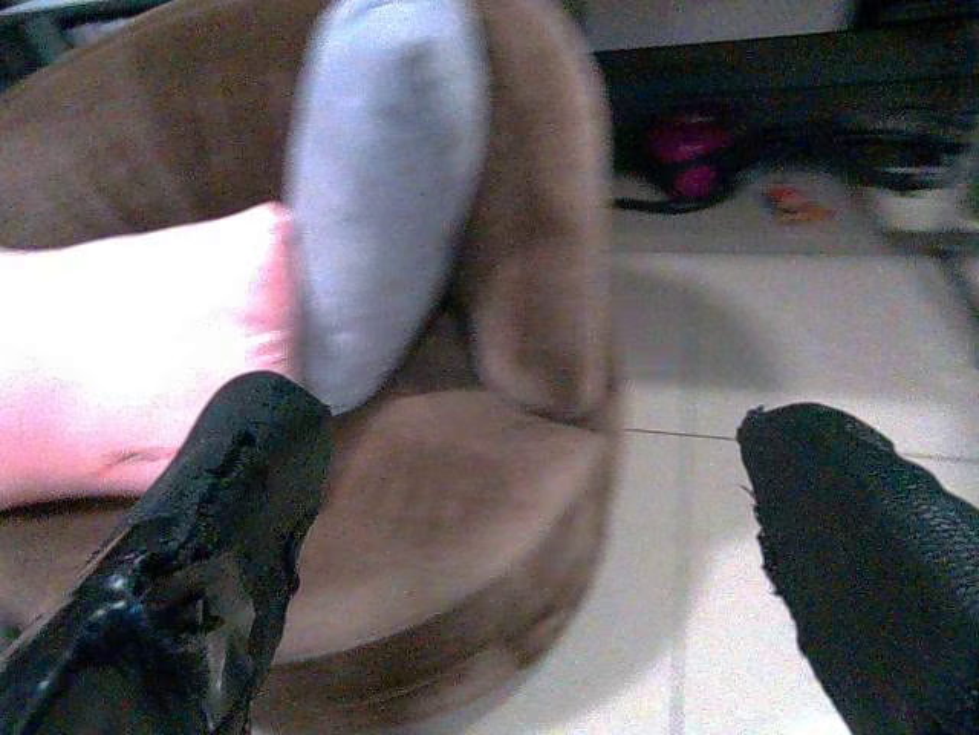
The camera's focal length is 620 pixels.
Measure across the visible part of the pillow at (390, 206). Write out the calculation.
Actual size ≈ 15.1 cm
Endpoints: (291, 206), (468, 206)
Size in pixels = 468 - 291 = 177 px
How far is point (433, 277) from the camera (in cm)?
57.6
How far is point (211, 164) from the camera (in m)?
0.802
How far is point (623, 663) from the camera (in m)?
0.779
